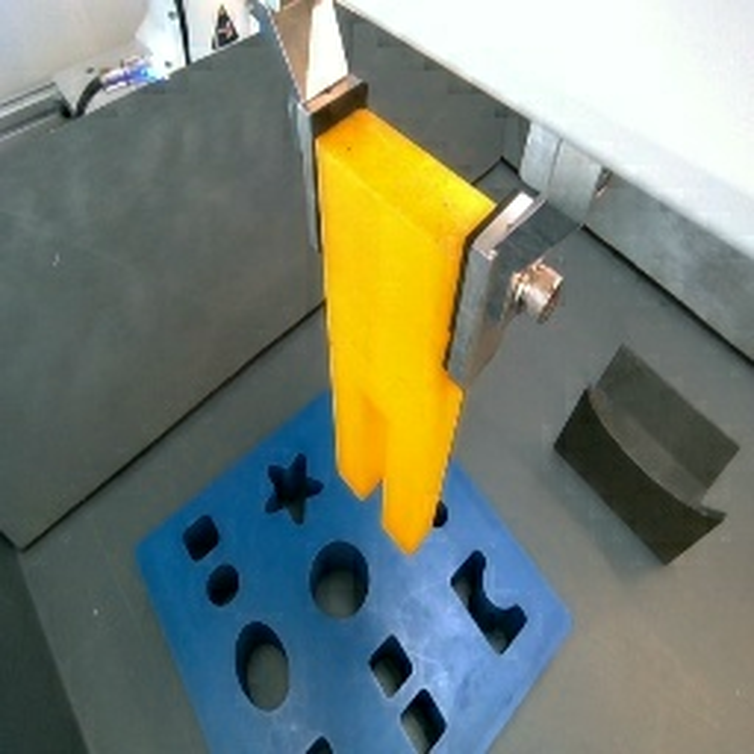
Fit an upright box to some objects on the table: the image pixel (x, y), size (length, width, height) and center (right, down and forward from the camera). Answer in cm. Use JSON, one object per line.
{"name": "black curved block", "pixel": [640, 446], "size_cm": [12.0, 11.5, 6.2], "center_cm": [24.9, 4.2, 42.0]}

